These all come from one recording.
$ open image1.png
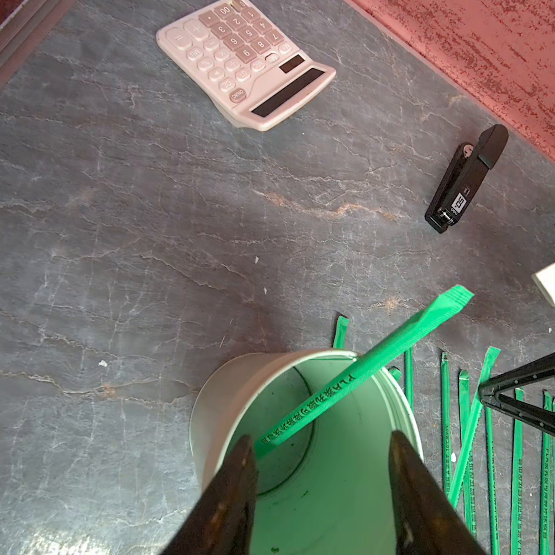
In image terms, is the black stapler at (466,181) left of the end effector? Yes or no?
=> No.
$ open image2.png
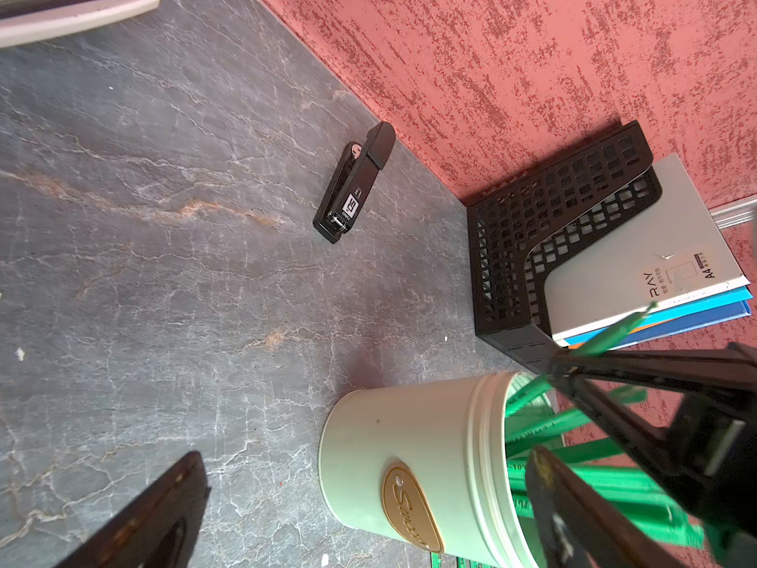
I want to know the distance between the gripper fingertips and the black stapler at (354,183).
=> 278 millimeters.
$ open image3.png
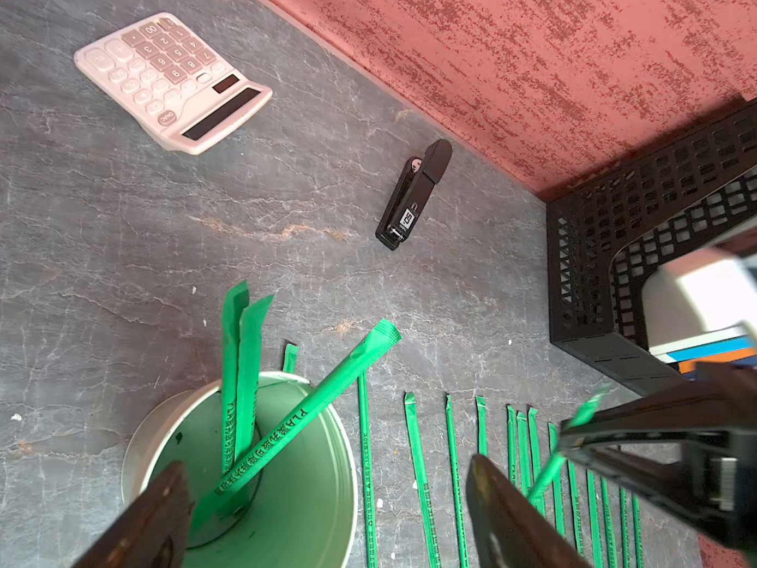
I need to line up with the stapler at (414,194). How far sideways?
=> Right: 106 millimeters.
